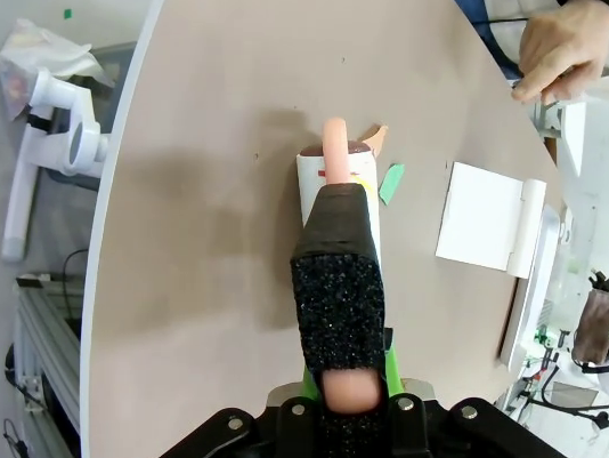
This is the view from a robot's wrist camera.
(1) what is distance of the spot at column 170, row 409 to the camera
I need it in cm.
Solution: approximately 20.9 cm
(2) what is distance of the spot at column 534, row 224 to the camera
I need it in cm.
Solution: approximately 39.9 cm
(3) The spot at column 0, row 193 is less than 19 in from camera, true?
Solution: no
